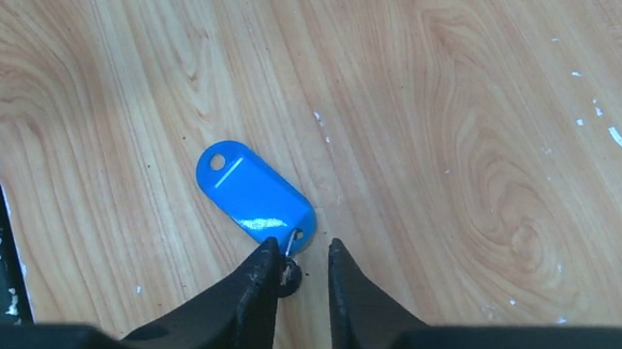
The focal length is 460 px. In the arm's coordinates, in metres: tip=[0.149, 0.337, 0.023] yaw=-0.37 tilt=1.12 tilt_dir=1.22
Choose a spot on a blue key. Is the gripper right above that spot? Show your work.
Blue key: at (254, 194)
Going straight down, the gripper lands at: (303, 252)
Error right in the image ≈ -0.016 m
Error up in the image ≈ 0.019 m
Image right, in the arm's axes = (cos(yaw), sin(yaw)) = (cos(-0.37), sin(-0.37)) = (0.932, -0.362)
Image up, in the arm's axes = (-sin(yaw), cos(yaw)) = (0.362, 0.932)
Move = error right × image right + error up × image up = -0.016 × (0.932, -0.362) + 0.019 × (0.362, 0.932) = (-0.008, 0.024) m
Target = tip + move = (0.149, 0.337) + (-0.008, 0.024) = (0.141, 0.361) m
Distance to move = √((-0.008)² + 0.024²) = 0.025 m
Lined up (within 0.02 m)? 0.025 ≥ 0.02, so no
